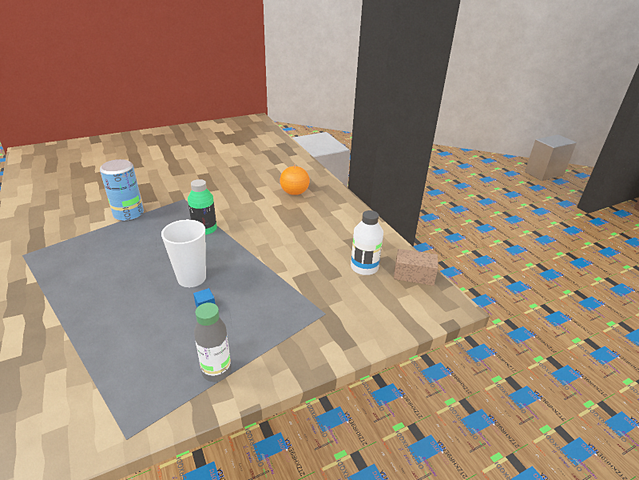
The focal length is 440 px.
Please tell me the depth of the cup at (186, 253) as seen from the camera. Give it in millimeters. approx. 752 millimeters
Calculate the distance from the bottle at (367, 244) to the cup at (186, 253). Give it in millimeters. approx. 321 millimeters
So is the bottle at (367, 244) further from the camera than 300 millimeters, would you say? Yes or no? yes
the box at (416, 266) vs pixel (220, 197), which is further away pixel (220, 197)
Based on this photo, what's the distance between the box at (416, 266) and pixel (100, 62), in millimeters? approx. 1079 millimeters
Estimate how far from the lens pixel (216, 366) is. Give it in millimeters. approx. 625 millimeters
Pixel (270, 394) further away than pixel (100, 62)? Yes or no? no
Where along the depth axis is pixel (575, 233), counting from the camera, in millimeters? approx. 2463 millimeters
